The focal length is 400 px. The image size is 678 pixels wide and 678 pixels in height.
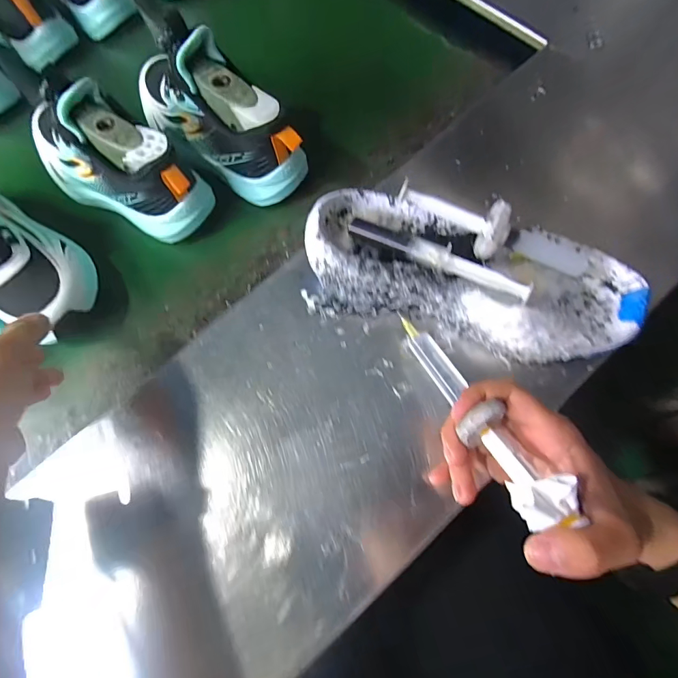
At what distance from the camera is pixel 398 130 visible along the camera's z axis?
42.8 cm

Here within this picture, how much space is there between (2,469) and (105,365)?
5.91 inches

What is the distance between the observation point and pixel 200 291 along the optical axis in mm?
385

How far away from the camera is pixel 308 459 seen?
0.30 meters

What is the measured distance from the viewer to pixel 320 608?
277mm

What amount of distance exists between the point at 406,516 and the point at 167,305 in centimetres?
27.9

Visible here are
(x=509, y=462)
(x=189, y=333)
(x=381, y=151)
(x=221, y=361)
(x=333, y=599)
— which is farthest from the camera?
(x=381, y=151)

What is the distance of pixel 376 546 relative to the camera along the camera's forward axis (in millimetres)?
283

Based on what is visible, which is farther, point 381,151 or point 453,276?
point 381,151

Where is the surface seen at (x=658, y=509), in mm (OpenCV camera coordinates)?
(185, 99, 234)

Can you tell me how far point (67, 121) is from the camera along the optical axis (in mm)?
331

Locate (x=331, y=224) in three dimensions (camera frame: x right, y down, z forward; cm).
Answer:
(-0.6, -9.1, 32.3)

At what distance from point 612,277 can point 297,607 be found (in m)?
0.33

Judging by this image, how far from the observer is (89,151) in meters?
0.34

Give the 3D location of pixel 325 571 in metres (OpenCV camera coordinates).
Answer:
(-0.009, 0.163, 0.283)

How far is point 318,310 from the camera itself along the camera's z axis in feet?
1.11

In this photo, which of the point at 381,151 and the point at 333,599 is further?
the point at 381,151

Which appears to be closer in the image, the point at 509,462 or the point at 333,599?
the point at 509,462

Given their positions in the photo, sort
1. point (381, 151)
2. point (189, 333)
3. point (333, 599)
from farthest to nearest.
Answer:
point (381, 151), point (189, 333), point (333, 599)

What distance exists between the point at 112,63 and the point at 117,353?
428 mm

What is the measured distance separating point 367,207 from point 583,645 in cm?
46.3

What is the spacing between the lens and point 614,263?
0.30 m

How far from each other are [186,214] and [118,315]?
0.379 feet
